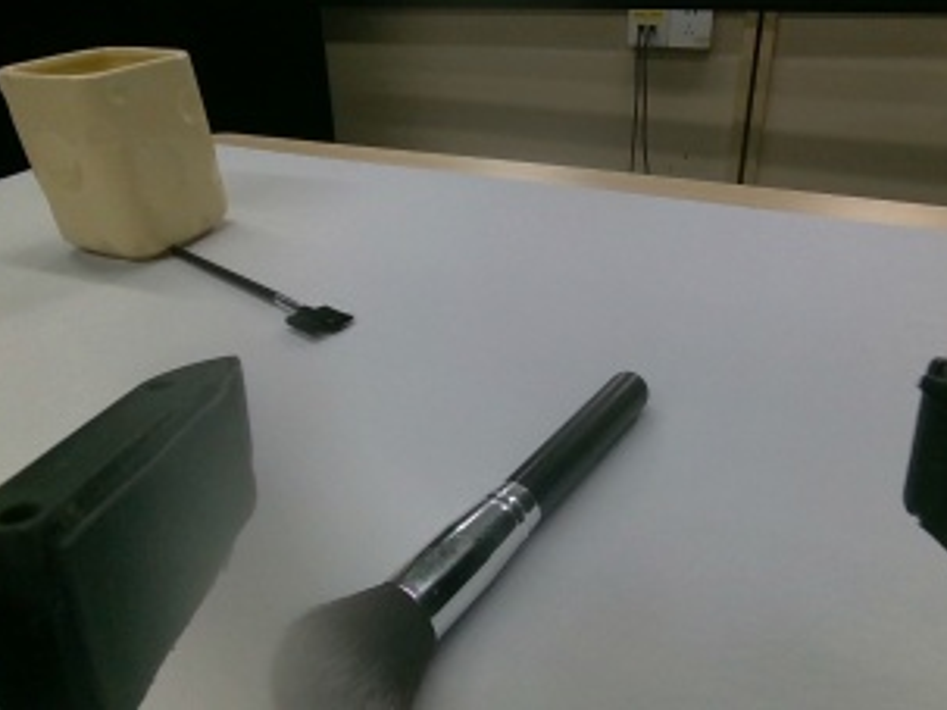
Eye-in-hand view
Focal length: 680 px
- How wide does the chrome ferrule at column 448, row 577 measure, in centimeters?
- Approx. 1.9 cm
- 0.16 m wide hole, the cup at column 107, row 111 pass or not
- Yes
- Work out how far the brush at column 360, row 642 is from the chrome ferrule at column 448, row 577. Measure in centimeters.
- Approx. 3.2 cm
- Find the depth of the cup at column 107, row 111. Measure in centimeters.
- Approx. 36.0 cm
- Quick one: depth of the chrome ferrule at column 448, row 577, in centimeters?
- Approx. 18.6 cm
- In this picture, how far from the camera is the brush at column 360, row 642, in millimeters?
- Approx. 160 mm
